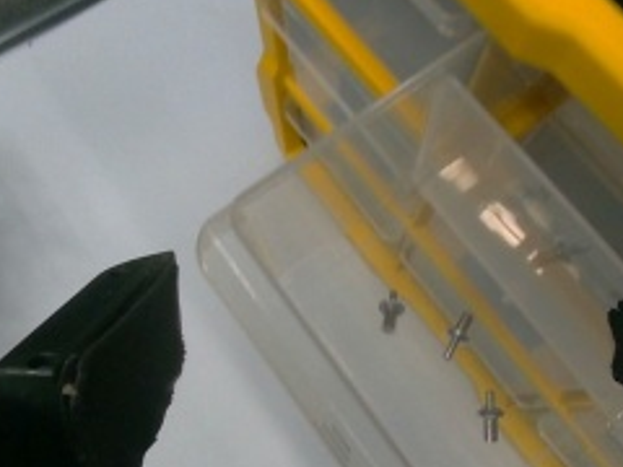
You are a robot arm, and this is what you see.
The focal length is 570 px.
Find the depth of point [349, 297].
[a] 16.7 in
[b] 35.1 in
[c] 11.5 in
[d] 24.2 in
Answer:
a
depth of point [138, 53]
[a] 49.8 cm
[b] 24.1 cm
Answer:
a
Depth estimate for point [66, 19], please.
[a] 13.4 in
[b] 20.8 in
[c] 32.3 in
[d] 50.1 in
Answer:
b
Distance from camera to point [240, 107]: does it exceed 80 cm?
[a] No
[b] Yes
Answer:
a
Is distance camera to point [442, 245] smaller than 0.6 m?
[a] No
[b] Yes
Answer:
b
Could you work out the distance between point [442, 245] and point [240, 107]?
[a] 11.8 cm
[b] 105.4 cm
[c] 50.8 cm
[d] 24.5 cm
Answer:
d
